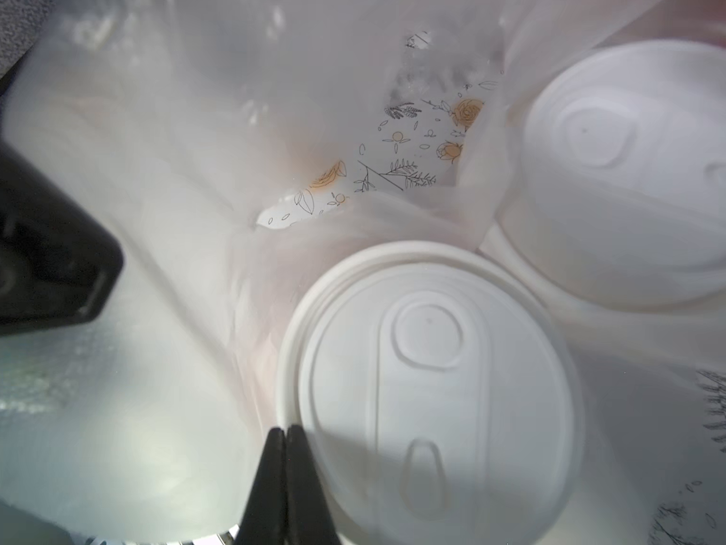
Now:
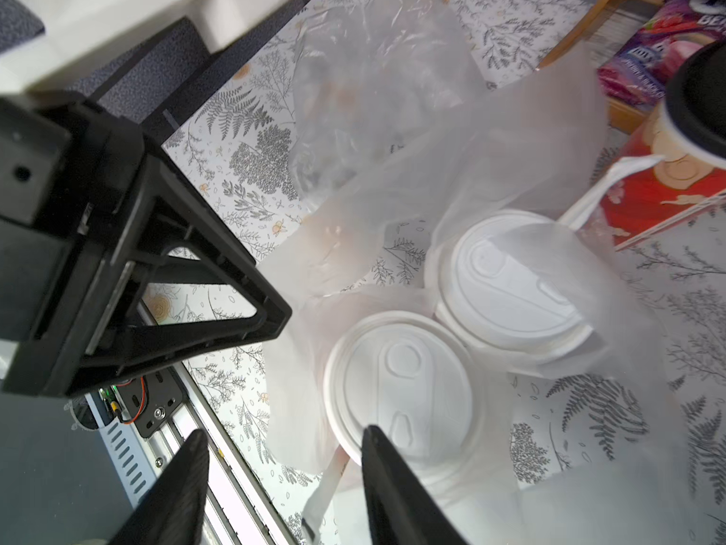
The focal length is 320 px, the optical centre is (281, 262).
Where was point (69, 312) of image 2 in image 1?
moved
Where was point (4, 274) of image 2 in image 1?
moved
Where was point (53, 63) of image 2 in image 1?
moved
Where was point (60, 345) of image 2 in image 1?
moved
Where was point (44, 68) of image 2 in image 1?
moved
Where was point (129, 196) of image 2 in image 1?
moved
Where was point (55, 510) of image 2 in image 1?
out of view
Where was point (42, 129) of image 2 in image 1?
moved
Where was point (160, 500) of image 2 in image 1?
on the gripper
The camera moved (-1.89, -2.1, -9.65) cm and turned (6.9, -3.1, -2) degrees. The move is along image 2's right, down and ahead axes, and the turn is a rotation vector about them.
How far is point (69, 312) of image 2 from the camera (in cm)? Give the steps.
In image 1: it moved, so can't triangulate
Depth by eye ≈ 9.7 cm
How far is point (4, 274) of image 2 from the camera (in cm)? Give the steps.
In image 1: it moved, so can't triangulate
Depth by eye ≈ 8.6 cm
